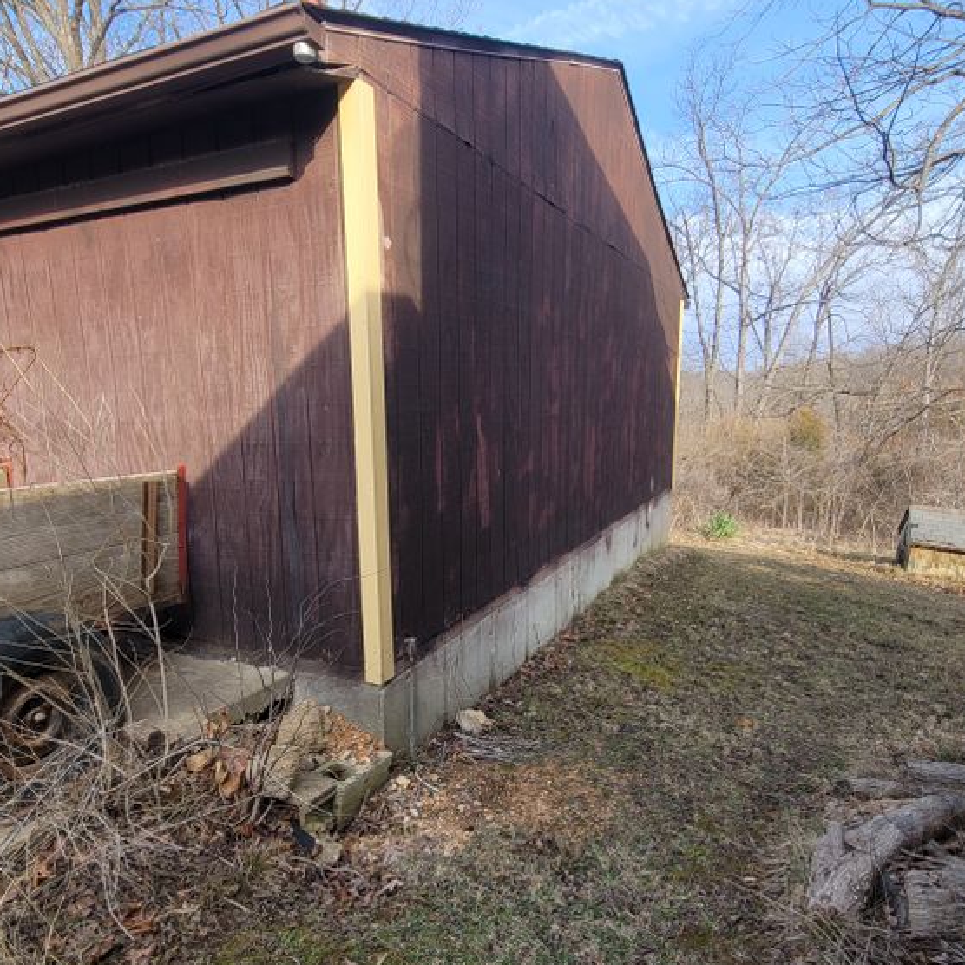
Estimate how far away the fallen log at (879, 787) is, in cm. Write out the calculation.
Endpoints: (834, 786), (915, 791)
True span ≈ 39.2 cm
Span in the image = √((915 − 834)² + (791 − 786)²) = 81 px
Focal length ≈ 700 px
Distance from the camera = focal length × true span ÷ span in the image = 700 × 39.2 ÷ 81 = 338.8 cm
